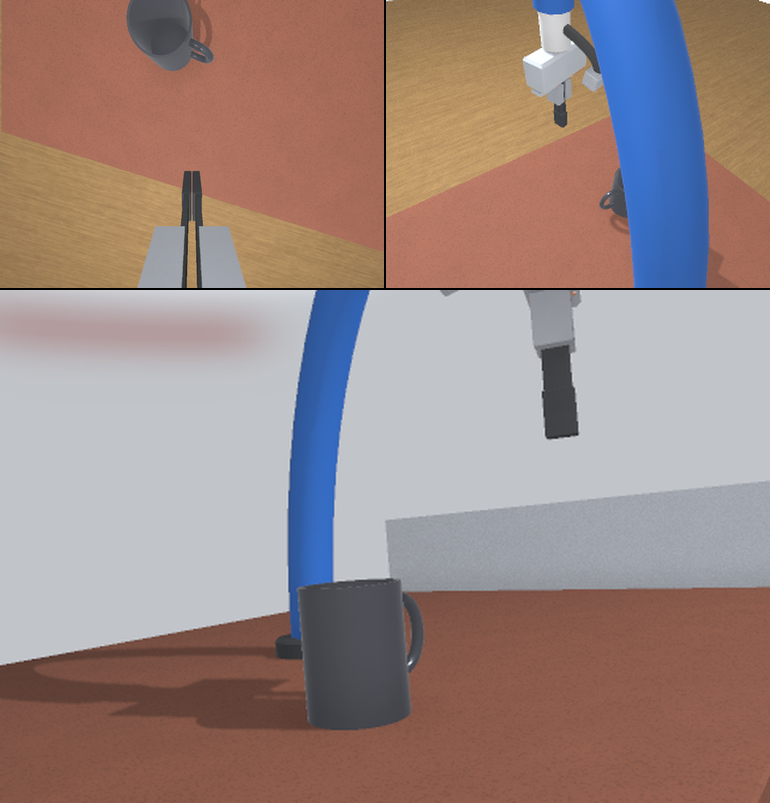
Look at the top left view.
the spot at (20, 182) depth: 124 cm.
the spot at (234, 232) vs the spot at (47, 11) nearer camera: The spot at (47, 11).
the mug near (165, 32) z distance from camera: 27 cm.
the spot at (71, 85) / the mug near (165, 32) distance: 20 cm.
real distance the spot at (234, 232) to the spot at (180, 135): 129 cm.
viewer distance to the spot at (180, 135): 32 cm.
